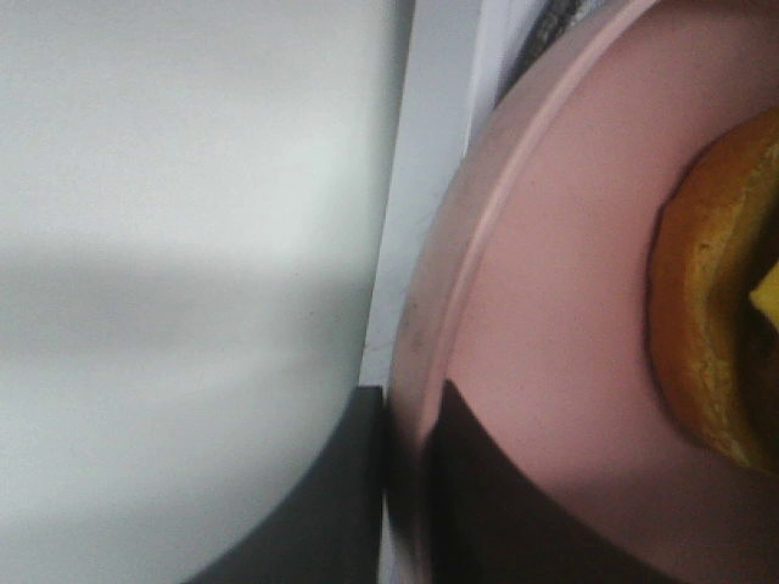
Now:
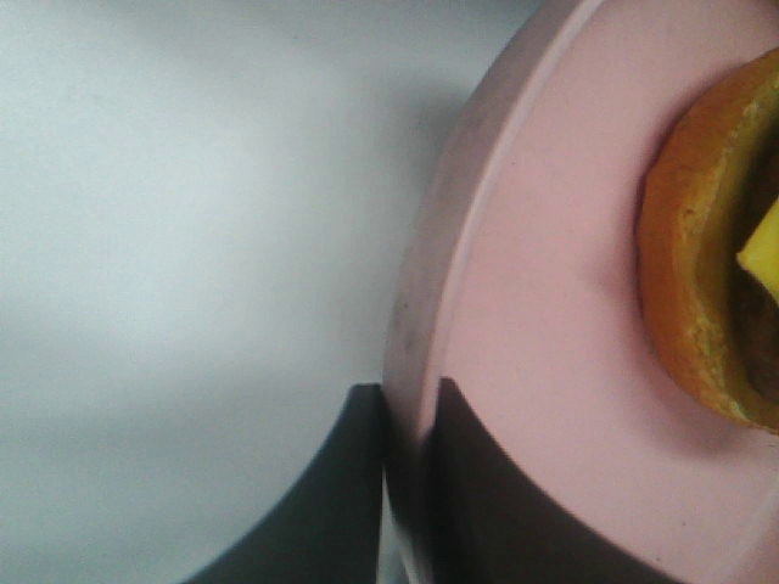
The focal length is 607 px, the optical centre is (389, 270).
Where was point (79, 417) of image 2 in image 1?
out of view
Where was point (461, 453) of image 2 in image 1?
on the gripper
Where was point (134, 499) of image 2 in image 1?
out of view
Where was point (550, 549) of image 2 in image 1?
on the gripper
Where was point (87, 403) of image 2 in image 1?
out of view
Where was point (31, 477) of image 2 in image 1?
out of view
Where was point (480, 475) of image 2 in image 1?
on the gripper
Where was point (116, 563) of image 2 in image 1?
out of view
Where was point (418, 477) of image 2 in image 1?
on the gripper
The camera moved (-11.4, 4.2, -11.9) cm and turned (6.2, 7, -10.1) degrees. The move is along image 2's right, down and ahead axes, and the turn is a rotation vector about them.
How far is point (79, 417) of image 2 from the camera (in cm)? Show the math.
Same point in image 1: out of view, so can't triangulate
Estimated depth ≈ 17.9 cm
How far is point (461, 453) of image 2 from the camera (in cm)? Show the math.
Same point in image 1: it moves with the camera, so can't triangulate
Estimated depth ≈ 9.1 cm
